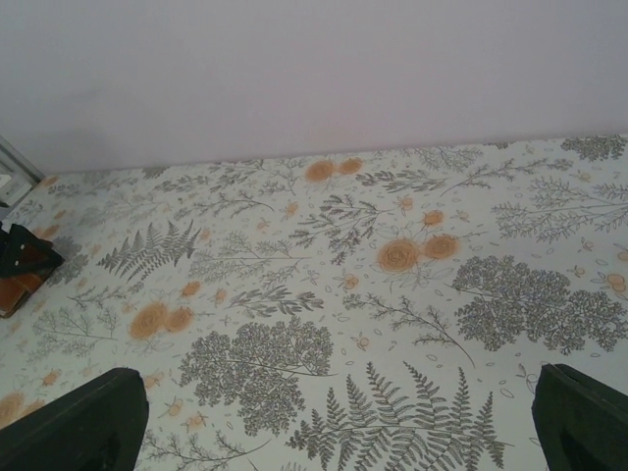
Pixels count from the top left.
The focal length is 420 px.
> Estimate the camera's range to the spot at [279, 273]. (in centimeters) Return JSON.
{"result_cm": 44}
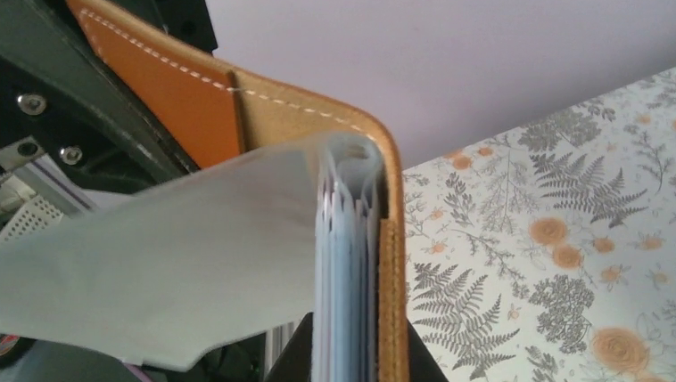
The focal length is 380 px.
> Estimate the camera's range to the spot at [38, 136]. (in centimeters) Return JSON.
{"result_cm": 12}
